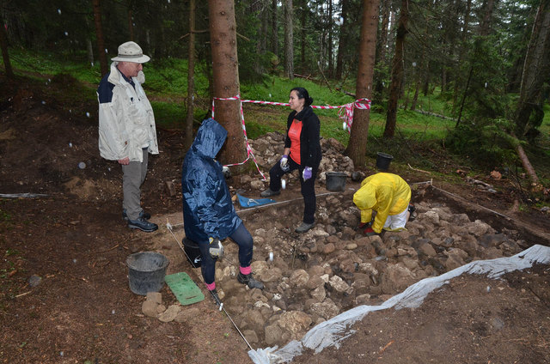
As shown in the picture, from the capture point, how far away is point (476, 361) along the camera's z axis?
2.88 metres

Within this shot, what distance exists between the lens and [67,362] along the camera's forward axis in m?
2.52

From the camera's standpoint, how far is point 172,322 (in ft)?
10.1

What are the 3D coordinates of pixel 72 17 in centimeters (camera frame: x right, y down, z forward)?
(-448, -364, 742)

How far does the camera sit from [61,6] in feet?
23.6

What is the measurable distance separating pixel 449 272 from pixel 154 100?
10.0 metres

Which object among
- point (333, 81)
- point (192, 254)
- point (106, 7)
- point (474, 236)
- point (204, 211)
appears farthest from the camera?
point (333, 81)

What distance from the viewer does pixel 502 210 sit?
5.79m

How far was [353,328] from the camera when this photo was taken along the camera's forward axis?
3.07 meters

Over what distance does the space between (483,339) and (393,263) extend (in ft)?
4.26

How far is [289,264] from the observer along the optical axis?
429 cm

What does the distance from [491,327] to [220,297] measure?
269cm

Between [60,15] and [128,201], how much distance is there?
5.62 m

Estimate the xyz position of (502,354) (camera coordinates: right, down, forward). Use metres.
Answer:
(2.00, 1.53, 2.96)

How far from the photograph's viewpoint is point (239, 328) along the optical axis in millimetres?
3141

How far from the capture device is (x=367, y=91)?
706 centimetres

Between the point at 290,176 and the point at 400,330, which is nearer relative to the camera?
the point at 400,330

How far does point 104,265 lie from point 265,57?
6120 millimetres

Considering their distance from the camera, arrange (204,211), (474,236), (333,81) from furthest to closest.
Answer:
(333,81)
(474,236)
(204,211)

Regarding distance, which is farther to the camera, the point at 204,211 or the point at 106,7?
the point at 106,7

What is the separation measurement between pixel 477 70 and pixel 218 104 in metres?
7.61

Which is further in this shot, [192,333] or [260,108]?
[260,108]

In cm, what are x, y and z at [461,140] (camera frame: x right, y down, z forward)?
(546, -122, 980)
